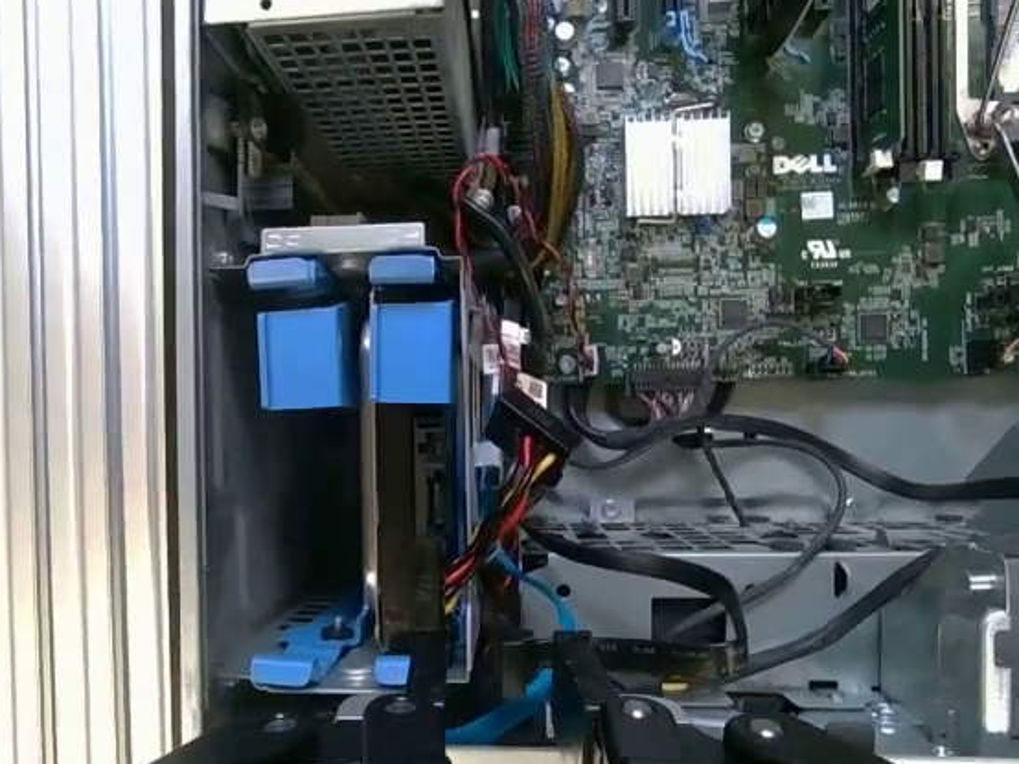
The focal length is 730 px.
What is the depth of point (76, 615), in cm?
35.9
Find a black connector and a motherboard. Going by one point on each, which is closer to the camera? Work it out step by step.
Black connector: at (515, 415), depth: about 18.5 cm
Motherboard: at (856, 219), depth: about 31.0 cm
Depths: 18.5 < 31.0
Closer to the camera: black connector
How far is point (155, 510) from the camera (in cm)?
35.6
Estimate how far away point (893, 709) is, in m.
0.216
